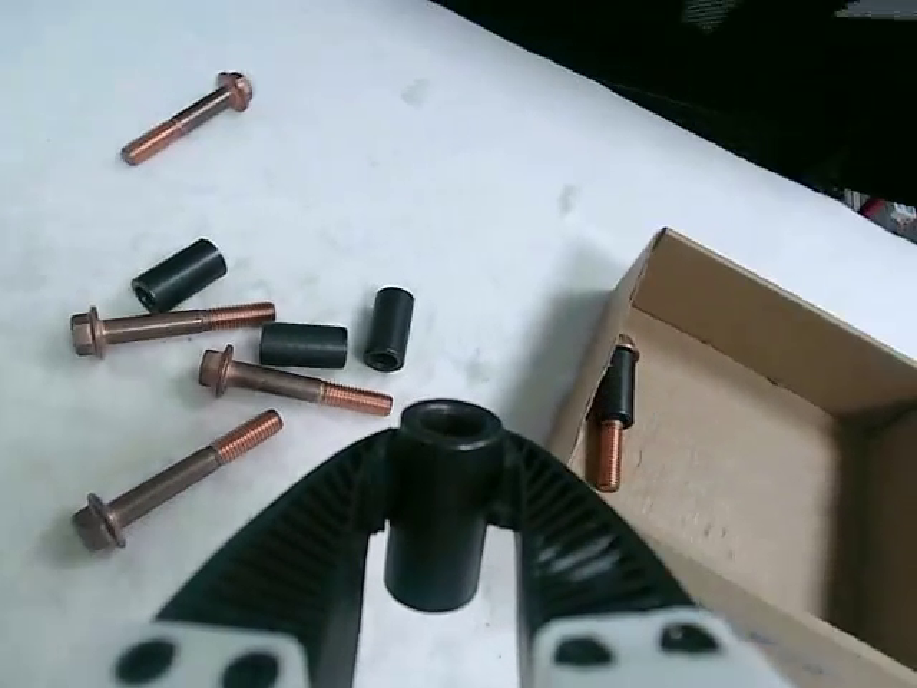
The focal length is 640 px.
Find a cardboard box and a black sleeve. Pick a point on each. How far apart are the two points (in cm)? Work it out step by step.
Cardboard box: at (775, 337), depth ≈ 30.8 cm
Black sleeve: at (433, 502), depth ≈ 12.1 cm
Gap across the image ≈ 15.5 cm
Depth gap = 30.8 - 12.1 = 18.7 cm
Straight-line distance = √(gap across the image² + depth gap²) = √(15.5² + 18.7²) = 24.3 cm
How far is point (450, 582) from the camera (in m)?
0.130
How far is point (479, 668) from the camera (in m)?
0.224
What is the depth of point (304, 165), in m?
0.323
